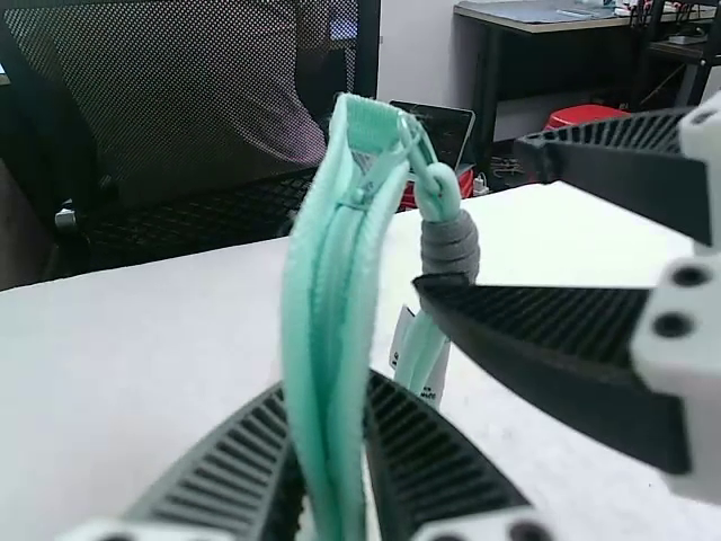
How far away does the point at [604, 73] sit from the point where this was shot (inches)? 89.2 inches
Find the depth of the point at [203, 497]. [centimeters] 8.2 centimeters
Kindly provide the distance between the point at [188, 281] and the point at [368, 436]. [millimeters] 374 millimeters
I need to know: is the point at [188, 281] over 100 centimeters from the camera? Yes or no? no
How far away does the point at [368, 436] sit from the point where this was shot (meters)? 0.102 meters
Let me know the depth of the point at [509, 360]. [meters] 0.099 meters
